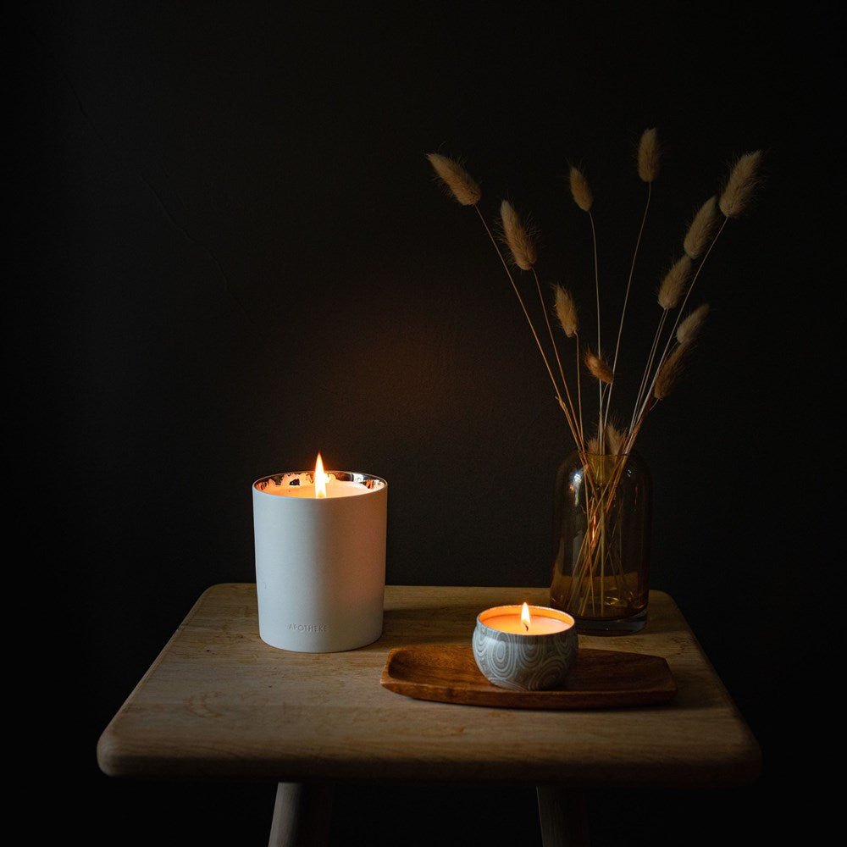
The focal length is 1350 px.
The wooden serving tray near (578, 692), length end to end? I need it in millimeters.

190 millimeters

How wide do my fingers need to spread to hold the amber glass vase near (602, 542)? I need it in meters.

0.067 meters

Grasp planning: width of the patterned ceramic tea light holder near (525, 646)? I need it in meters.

0.066 meters

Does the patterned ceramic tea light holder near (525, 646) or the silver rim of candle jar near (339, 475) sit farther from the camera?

the silver rim of candle jar

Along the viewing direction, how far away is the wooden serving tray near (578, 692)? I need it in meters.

0.855 meters

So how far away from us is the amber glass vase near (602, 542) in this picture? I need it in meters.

0.966 meters

